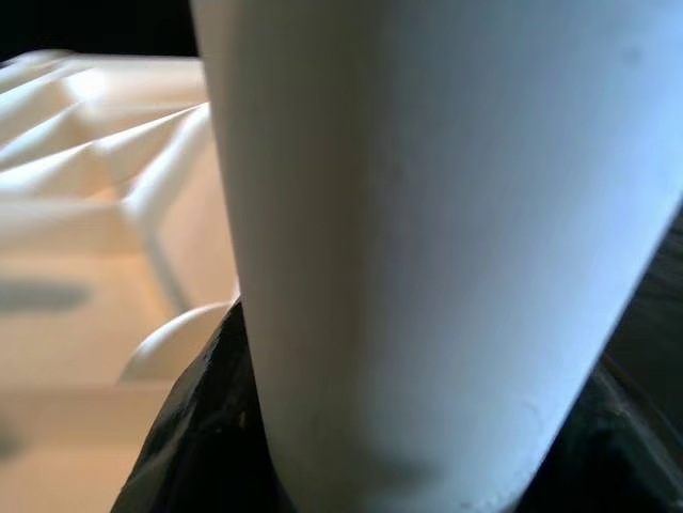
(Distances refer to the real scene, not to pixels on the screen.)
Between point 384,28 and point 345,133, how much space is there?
10 mm

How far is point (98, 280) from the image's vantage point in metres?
0.22

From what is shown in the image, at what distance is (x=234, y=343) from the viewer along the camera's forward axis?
0.214 ft

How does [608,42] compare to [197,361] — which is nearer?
[608,42]

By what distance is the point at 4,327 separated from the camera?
7.44 inches

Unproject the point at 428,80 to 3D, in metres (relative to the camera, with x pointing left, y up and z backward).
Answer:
(-0.008, 0.016, -0.041)

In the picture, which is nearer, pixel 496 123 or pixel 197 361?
pixel 496 123

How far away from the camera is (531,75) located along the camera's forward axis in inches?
1.59

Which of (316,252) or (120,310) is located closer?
(316,252)

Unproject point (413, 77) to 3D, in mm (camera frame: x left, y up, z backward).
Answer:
(-7, 16, -41)

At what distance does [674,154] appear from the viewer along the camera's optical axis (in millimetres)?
47

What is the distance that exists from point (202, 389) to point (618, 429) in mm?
55

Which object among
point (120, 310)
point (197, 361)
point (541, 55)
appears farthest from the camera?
point (120, 310)

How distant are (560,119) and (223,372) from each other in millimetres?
53

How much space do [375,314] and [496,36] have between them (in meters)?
0.03

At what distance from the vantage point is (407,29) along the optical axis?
3.9 centimetres

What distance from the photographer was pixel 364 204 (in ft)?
0.15

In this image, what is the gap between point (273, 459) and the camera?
0.199ft

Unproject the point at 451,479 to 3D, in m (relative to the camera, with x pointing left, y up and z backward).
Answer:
(-0.014, -0.029, -0.054)

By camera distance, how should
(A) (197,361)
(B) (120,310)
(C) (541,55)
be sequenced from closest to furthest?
1. (C) (541,55)
2. (A) (197,361)
3. (B) (120,310)

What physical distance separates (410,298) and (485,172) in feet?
0.05

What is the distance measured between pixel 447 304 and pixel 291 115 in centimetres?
2.7

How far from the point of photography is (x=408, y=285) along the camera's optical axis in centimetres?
5.0
